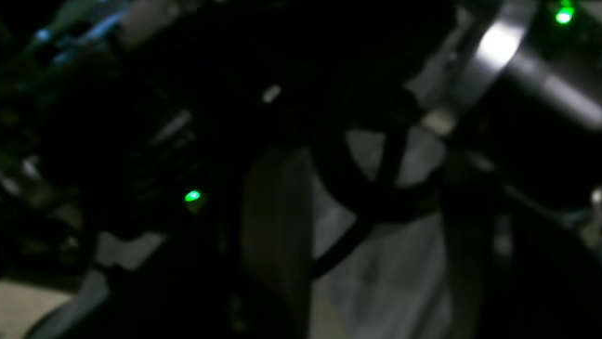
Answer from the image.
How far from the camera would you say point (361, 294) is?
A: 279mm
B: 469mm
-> A: 279mm
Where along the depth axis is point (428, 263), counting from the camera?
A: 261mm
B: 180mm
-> A: 261mm
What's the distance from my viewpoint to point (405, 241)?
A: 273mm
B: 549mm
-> A: 273mm
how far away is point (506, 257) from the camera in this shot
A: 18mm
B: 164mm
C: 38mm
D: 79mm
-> D: 79mm
